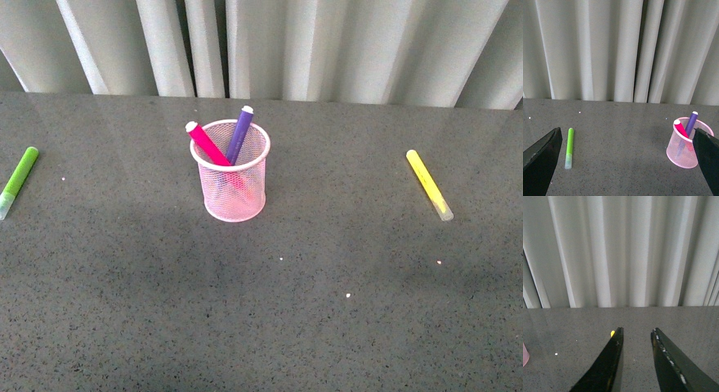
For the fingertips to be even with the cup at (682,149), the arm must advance 19.4 cm.
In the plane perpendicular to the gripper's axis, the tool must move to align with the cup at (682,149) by 16.0 cm right and 22.0 cm down.
